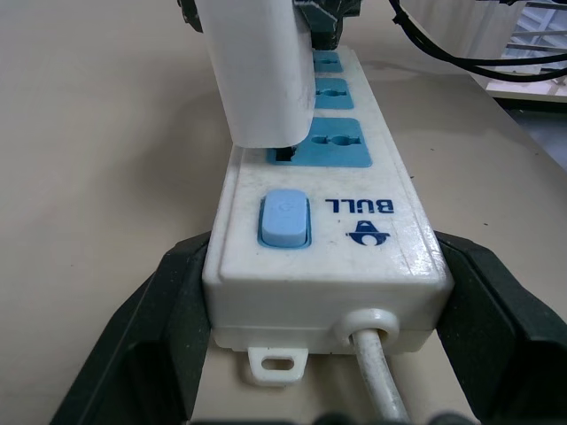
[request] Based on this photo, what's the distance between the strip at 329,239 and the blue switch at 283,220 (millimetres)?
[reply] 12 millimetres
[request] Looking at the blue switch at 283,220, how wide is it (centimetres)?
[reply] 1.3 centimetres
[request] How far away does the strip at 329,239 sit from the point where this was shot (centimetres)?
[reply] 8.6 centimetres
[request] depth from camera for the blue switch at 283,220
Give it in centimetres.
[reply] 8.5 centimetres
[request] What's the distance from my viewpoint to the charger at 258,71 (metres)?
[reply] 0.080 metres
